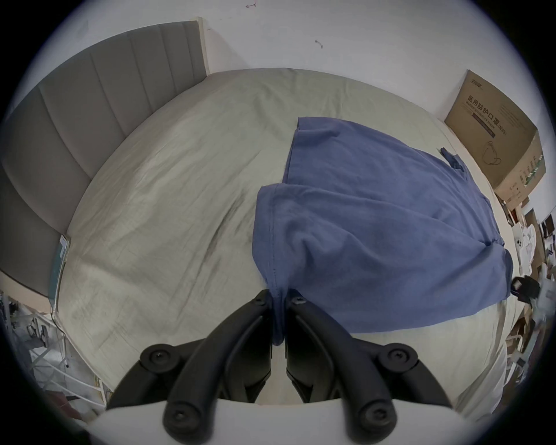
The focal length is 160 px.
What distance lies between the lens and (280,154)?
221 mm

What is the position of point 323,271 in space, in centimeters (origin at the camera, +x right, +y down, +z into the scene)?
(4.1, 4.4, 14.3)

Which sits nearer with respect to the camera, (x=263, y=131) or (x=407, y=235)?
(x=407, y=235)

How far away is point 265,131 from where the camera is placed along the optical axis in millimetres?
251

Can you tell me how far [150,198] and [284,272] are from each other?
206mm

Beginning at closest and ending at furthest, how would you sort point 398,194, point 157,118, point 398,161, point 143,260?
point 143,260
point 398,194
point 398,161
point 157,118

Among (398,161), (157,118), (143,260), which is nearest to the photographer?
(143,260)

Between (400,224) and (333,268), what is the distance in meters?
0.105

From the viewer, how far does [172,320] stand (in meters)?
0.117

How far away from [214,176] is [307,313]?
19.2 cm

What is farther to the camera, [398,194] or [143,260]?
[398,194]

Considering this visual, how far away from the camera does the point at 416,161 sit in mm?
225

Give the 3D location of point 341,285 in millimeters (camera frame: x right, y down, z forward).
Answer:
(59, 58, 139)

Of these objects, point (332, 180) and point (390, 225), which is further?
point (332, 180)

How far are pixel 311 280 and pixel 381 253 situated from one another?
0.262ft

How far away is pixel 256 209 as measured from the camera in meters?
0.174

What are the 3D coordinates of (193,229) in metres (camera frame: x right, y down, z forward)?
(-0.092, 0.007, 0.164)

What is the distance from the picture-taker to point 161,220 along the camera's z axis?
16.9 cm

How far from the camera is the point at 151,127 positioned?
29.8 cm

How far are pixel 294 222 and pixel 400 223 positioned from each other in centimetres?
13.1

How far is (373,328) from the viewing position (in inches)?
4.64

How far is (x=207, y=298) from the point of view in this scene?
0.430ft
